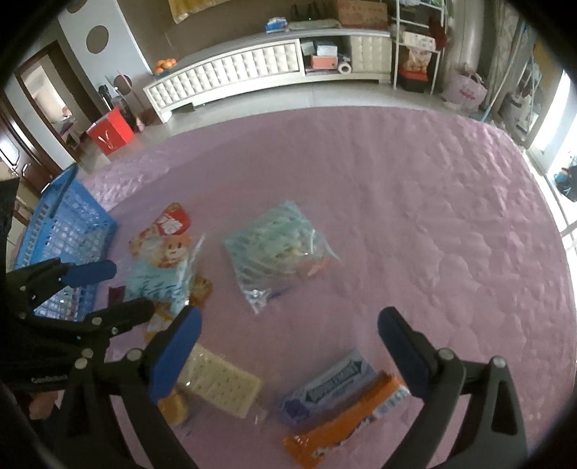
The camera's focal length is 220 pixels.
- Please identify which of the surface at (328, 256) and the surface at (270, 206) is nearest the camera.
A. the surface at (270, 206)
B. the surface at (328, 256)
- B
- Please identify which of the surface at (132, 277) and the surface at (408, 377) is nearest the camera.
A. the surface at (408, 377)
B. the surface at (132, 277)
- A
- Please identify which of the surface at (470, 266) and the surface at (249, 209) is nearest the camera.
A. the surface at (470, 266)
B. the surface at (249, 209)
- A
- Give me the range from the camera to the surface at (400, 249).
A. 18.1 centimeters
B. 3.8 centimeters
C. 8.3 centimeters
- A
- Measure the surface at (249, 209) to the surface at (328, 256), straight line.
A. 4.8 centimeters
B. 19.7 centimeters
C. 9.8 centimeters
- C
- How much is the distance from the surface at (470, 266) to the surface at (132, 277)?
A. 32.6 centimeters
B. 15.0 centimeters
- A
